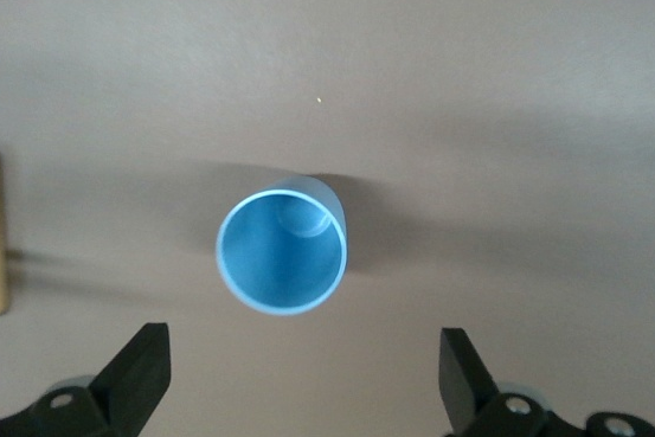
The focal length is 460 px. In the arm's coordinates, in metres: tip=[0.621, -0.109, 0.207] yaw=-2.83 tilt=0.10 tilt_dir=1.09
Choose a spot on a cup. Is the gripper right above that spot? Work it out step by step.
Cup: at (281, 239)
Where the gripper would land: (340, 214)
Error right in the picture ≈ -0.047 m
Error up in the picture ≈ -0.018 m
Picture right, in the arm's axes = (cos(yaw), sin(yaw)) = (cos(-2.83), sin(-2.83)) = (-0.952, -0.307)
Picture up, in the arm's axes = (-sin(yaw), cos(yaw)) = (0.307, -0.952)
Move = error right × picture right + error up × picture up = -0.047 × (-0.952, -0.307) + (-0.018) × (0.307, -0.952) = (0.039, 0.032) m
Target = tip + move = (0.621, -0.109) + (0.039, 0.032) = (0.660, -0.077) m
Length of the move = √(0.039² + 0.032²) = 0.050 m
Lined up (within 0.02 m)? 0.050 ≥ 0.02, so no
